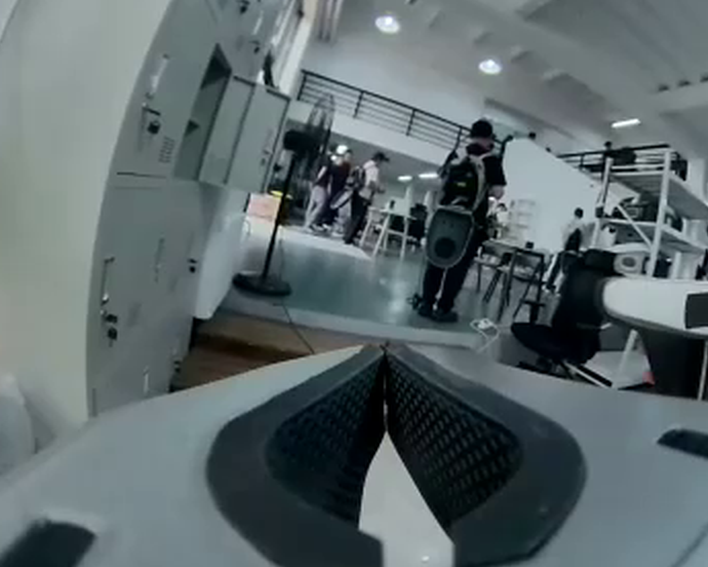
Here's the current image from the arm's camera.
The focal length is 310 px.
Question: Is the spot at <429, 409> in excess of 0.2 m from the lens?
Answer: nope

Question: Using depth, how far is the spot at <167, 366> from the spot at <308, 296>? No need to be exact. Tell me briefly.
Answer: Approximately 1.2 m.

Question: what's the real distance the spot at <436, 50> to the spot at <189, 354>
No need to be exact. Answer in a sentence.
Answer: They're about 5.5 m apart.

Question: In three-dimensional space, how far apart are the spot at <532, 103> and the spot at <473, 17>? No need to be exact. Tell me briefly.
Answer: Looks like 3.8 m.

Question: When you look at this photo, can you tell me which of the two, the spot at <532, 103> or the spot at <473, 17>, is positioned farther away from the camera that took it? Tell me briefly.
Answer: The spot at <532, 103>, I'd say.

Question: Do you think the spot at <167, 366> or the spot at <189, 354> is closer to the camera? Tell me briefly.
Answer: Going with the spot at <167, 366>.

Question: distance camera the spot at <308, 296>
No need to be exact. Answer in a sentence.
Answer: Its depth is about 2.3 m.

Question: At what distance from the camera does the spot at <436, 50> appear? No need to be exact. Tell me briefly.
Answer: Around 4.2 m.

